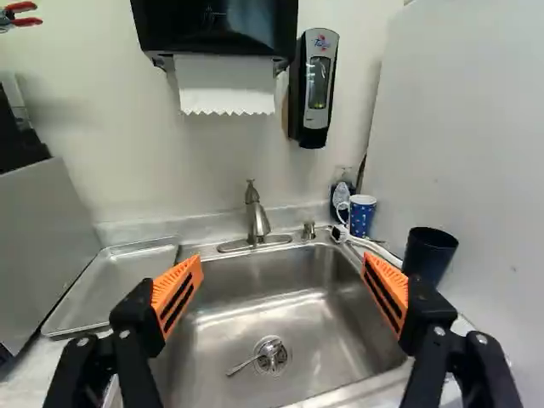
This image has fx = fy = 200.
Q: More than 570 millimeters between the camera and the dark cup @ column 429, row 255?
A: No
Q: More than 86 millimeters between the camera and pixel column 179, row 296?
A: Yes
Q: More than 200 millimeters between the camera and the faucet @ column 257, row 214?
A: Yes
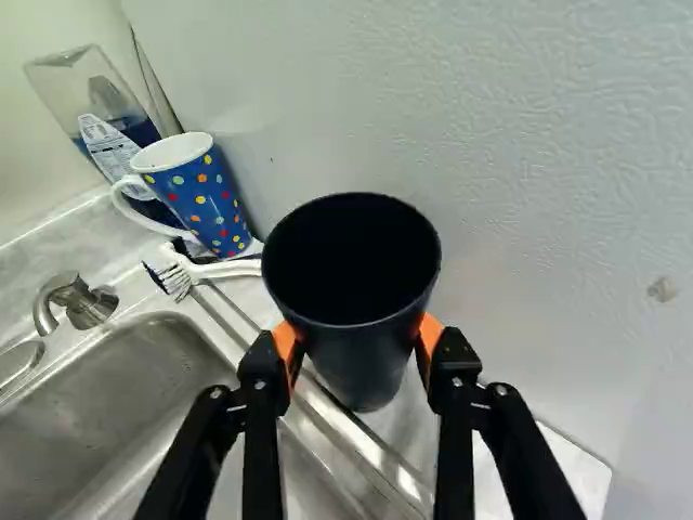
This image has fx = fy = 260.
Q: More than 100 millimeters between the camera and the basin @ column 113, row 406?
A: Yes
Q: More than 60 millimeters between the camera and pixel column 447, row 108?
A: Yes
Q: More than 190 millimeters between the camera and pixel column 114, row 12?
A: Yes
